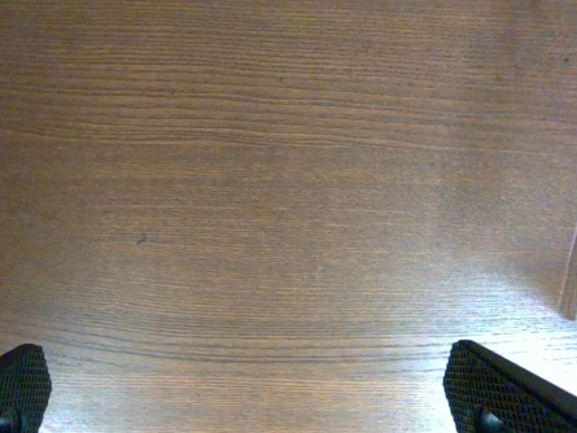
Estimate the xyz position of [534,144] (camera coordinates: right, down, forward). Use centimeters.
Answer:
(17.3, -5.1, 31.3)

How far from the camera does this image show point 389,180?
1.007 feet

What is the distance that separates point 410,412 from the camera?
1.109ft

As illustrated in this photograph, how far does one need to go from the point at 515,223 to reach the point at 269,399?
22.6 centimetres

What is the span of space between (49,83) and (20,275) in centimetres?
14.0

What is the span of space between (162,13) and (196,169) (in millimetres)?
106

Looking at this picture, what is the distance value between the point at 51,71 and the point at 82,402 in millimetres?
246

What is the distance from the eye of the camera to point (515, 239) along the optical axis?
1.060 feet

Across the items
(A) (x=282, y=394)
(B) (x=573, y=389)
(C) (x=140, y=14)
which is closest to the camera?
(C) (x=140, y=14)

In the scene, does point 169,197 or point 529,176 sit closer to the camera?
point 169,197

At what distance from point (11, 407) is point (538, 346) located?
0.36 metres

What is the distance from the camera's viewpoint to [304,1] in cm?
28.2

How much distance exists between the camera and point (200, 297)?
307mm

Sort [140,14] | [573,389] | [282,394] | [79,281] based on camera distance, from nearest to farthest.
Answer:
1. [140,14]
2. [79,281]
3. [282,394]
4. [573,389]

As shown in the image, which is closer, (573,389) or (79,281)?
(79,281)

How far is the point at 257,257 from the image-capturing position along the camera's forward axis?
306mm

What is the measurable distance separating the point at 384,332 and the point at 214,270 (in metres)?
0.14

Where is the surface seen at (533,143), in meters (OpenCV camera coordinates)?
(0.172, -0.052, 0.313)

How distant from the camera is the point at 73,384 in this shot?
308mm

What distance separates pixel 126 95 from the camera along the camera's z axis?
280 millimetres

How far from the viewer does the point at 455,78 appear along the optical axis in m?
0.30

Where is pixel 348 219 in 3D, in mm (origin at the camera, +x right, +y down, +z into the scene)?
(42, 2, 308)

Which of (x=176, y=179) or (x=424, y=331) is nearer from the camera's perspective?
(x=176, y=179)
